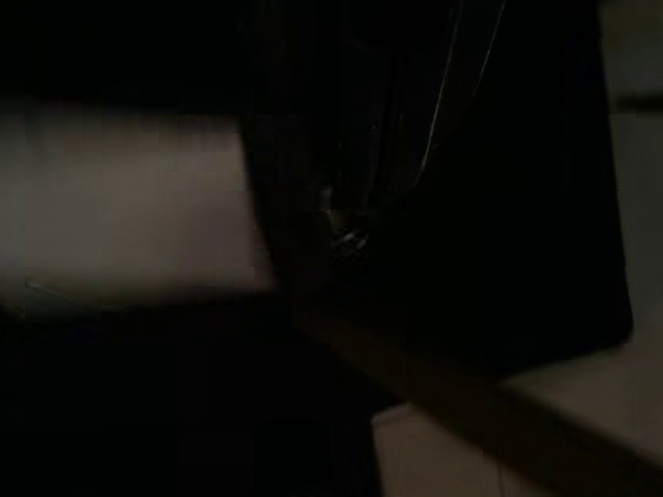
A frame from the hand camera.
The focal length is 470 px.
depth from camera for the spot at 376,173
Answer in centimeters. -> 8.0 cm
Depth reading at the spot at 459,54? Answer in centimeters. -> 6.8 cm
How much distance separates the camera from the spot at 435,104? Answer in centimeters. -> 7.0 cm
